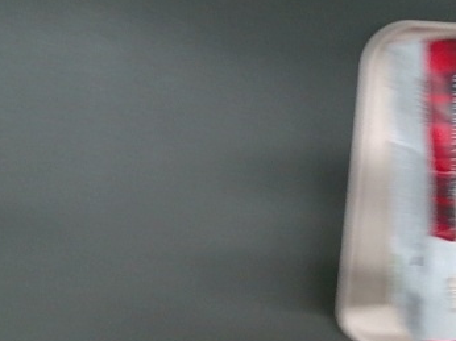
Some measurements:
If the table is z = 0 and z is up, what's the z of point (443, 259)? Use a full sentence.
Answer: Measured up from the table, point (443, 259) is at 0.10 m.
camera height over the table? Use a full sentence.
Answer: The lens's height over the table is 0.41 m.
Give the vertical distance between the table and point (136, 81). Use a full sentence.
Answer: Measured up from the table, point (136, 81) is at 0.00 m.
